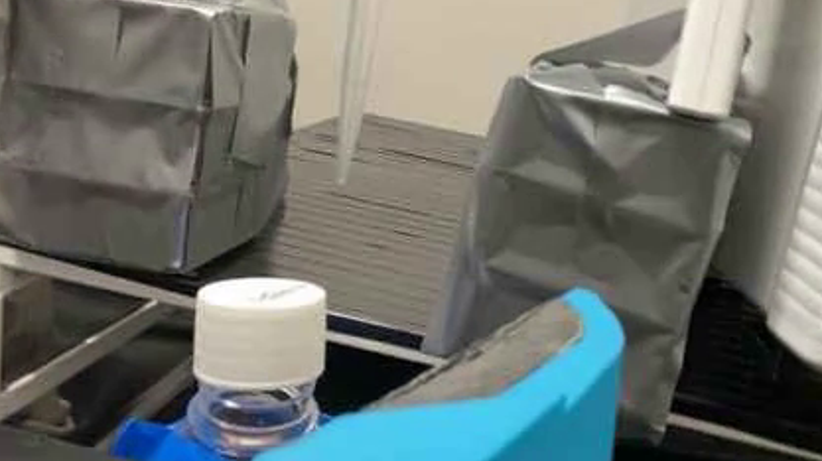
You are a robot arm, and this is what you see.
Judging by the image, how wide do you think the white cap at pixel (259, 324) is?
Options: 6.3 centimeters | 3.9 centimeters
3.9 centimeters
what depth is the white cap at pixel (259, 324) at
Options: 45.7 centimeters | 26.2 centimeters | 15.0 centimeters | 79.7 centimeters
26.2 centimeters
